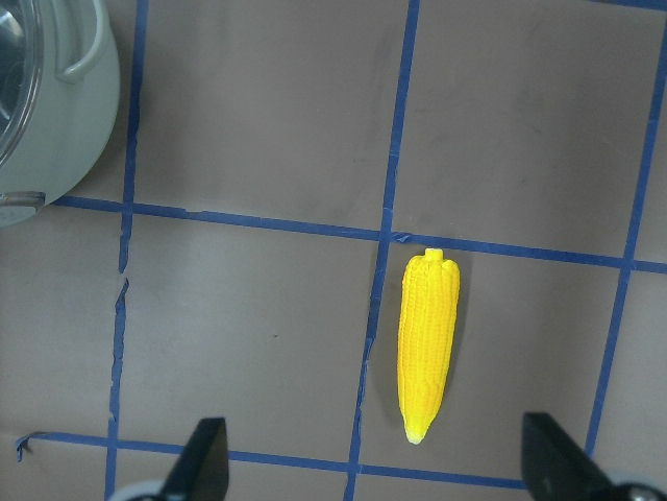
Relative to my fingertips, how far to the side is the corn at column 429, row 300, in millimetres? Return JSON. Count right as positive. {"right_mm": 67}
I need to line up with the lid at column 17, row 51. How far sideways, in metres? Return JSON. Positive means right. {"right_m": -0.274}
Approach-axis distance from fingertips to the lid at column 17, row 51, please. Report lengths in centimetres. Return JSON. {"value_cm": 25.1}
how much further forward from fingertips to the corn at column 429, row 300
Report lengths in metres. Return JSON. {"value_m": 0.259}
